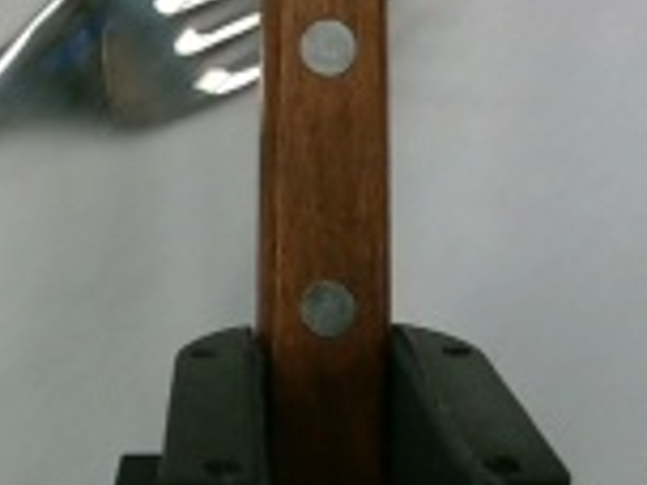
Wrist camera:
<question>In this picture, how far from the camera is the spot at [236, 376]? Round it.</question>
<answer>8 centimeters</answer>
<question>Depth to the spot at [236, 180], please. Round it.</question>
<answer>14 centimeters</answer>
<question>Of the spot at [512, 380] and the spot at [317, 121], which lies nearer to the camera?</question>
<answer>the spot at [317, 121]</answer>
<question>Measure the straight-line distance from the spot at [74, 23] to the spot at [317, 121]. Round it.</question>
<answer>6 centimeters</answer>
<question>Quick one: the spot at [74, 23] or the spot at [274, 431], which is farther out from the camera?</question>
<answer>the spot at [74, 23]</answer>
